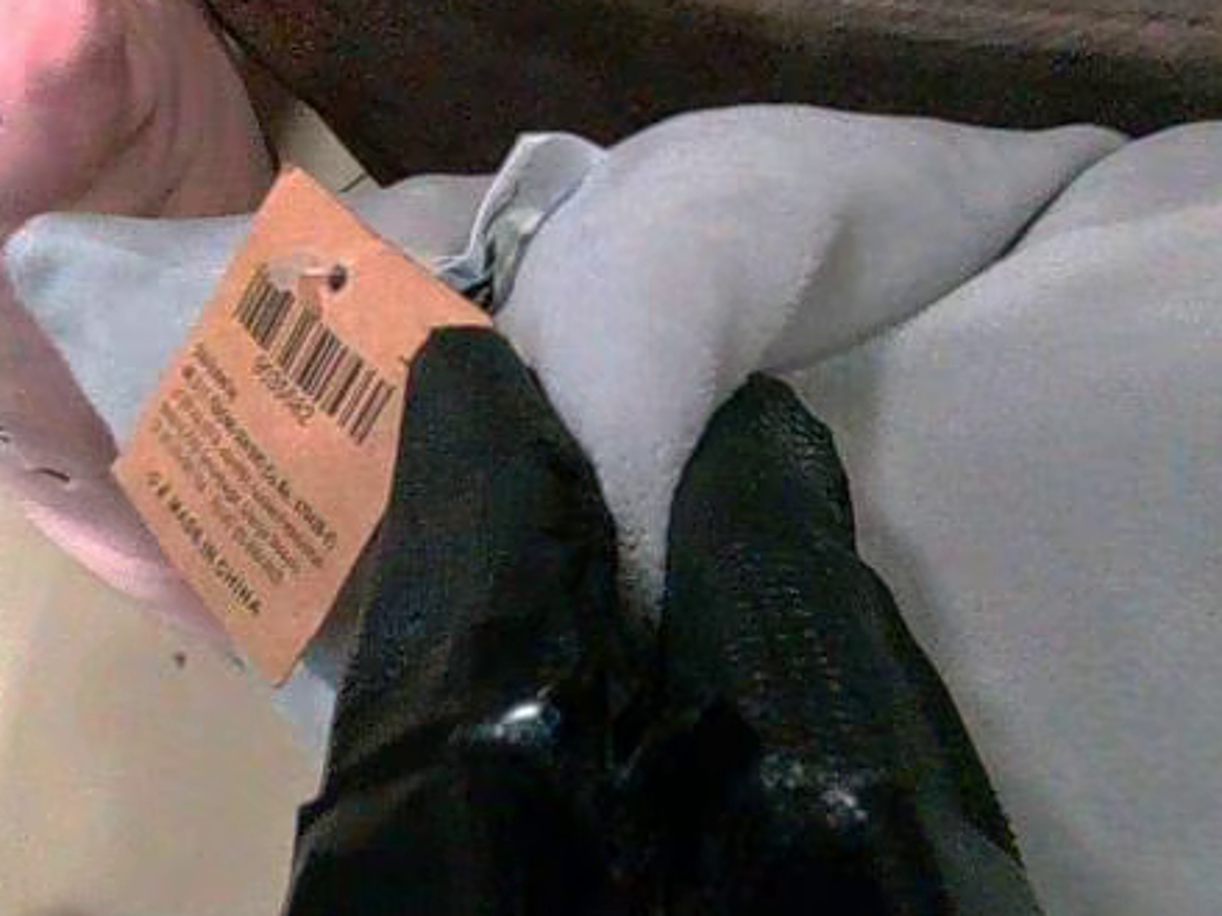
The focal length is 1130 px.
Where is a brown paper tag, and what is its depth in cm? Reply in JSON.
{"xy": [279, 410], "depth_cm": 11.7}
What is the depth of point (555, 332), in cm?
8.9
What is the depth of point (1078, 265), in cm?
10.7
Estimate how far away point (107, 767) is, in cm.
53.1
